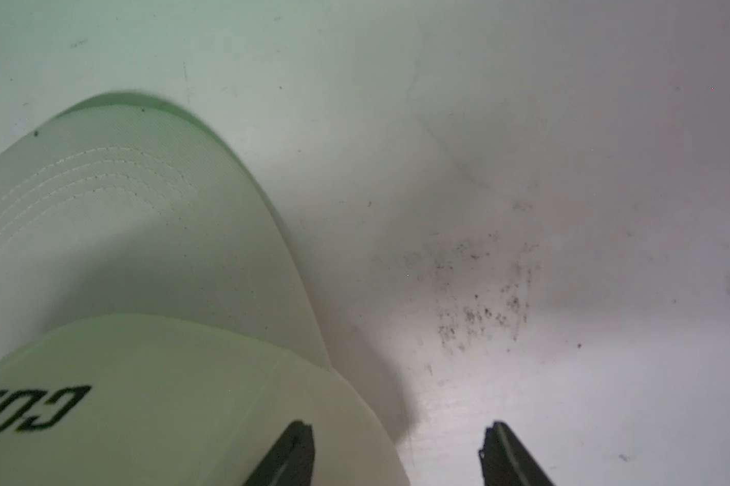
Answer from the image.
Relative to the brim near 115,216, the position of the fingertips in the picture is lower.
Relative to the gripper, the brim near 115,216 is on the left.
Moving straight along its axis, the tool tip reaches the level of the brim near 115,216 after 7.8 cm.
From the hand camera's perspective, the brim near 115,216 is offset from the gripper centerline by 3.0 cm up.
